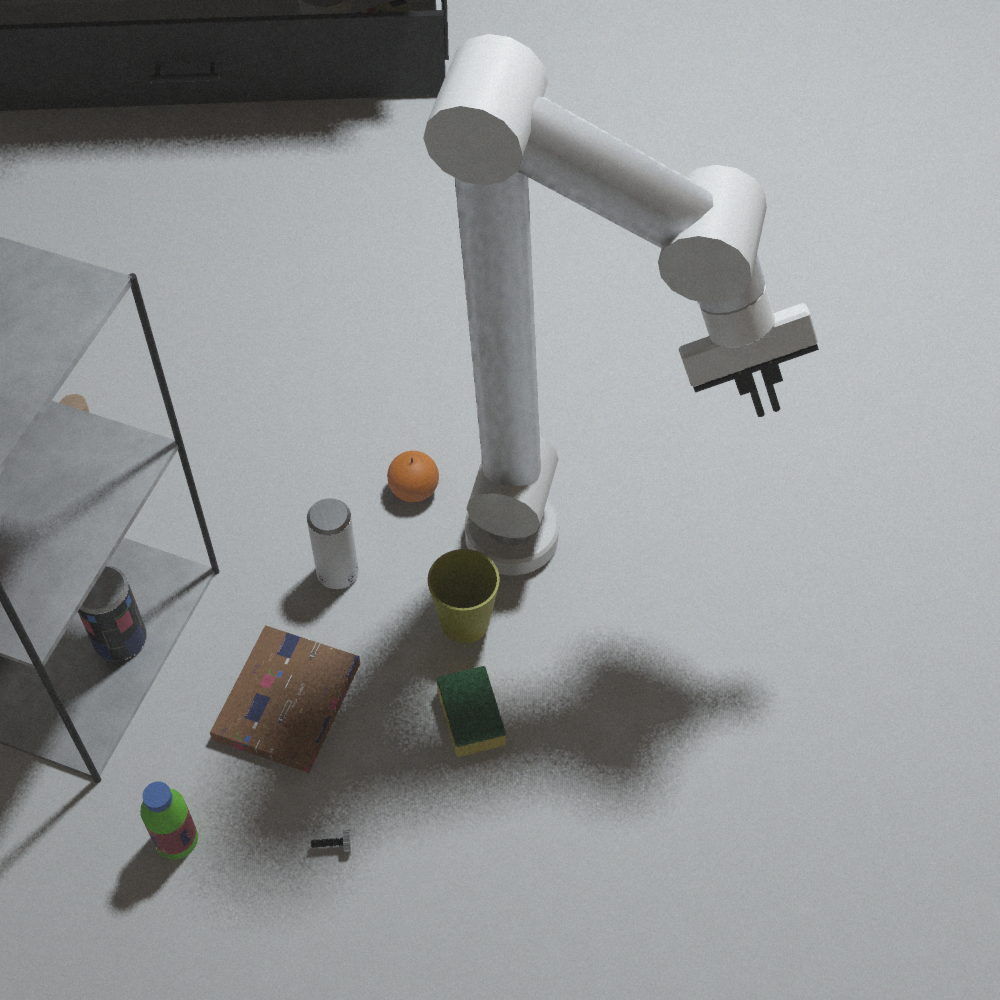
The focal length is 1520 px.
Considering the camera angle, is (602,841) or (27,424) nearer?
(27,424)

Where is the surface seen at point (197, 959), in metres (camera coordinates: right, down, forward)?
(-0.329, 0.500, 1.659)

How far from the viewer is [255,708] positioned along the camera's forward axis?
1807 millimetres

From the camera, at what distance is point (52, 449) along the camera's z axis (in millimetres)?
1702

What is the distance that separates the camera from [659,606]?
1.91 m

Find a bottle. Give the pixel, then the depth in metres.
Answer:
(168, 821), 1.648 metres

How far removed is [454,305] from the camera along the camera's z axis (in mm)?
2193

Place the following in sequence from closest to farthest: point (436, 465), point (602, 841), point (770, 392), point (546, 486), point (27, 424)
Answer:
point (27, 424), point (770, 392), point (602, 841), point (546, 486), point (436, 465)

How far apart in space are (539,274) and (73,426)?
78.1cm

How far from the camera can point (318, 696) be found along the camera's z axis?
1817 mm

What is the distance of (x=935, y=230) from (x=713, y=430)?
0.52 meters

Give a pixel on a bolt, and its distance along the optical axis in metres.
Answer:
(334, 842), 1.720 metres

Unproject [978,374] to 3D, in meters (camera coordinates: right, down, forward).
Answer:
(0.667, -0.175, 2.125)

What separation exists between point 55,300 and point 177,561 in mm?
542

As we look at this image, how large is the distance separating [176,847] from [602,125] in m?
1.32

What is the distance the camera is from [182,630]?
1.89m

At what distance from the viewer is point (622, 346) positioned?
7.058ft

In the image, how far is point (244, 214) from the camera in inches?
90.33

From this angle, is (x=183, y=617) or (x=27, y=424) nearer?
(x=27, y=424)
